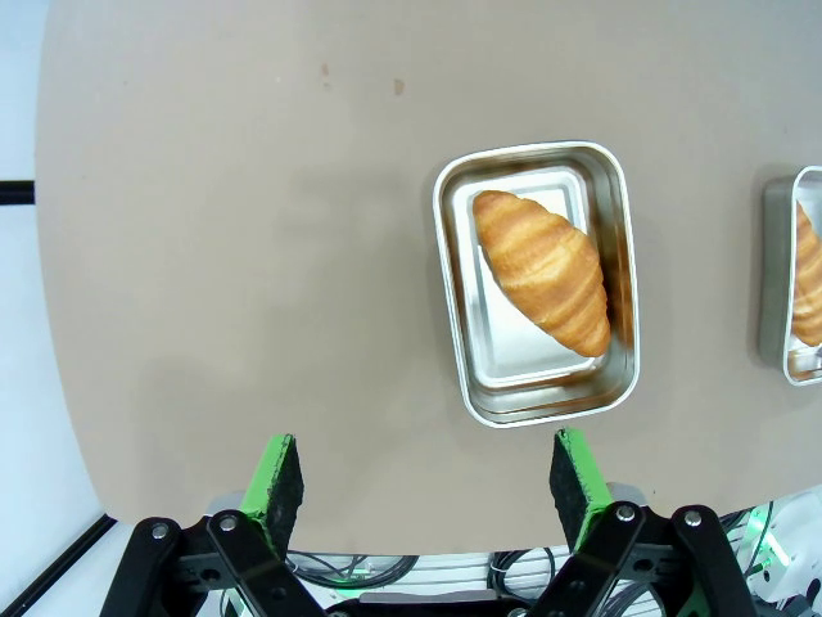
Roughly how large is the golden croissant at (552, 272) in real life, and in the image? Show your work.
Physical size ≈ 12.4 cm
Edge pixels: (473, 206), (607, 318)
Apparent size = sqrt((607 - 473)^2 + (318 - 206)^2) = 175 px
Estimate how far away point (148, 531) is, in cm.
8.6
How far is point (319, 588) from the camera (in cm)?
57.7
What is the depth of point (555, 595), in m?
0.070
